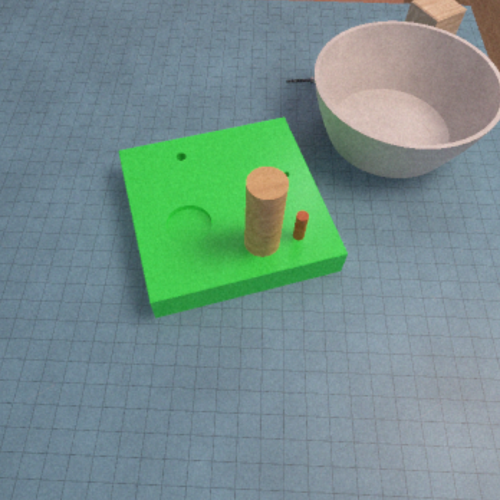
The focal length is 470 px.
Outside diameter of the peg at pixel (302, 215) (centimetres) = 0.8 centimetres
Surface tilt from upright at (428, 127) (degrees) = 90°
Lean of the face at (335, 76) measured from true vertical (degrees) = 21°
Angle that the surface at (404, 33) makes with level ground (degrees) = 76°
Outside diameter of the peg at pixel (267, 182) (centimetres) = 2.2 centimetres
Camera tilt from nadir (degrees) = 31°
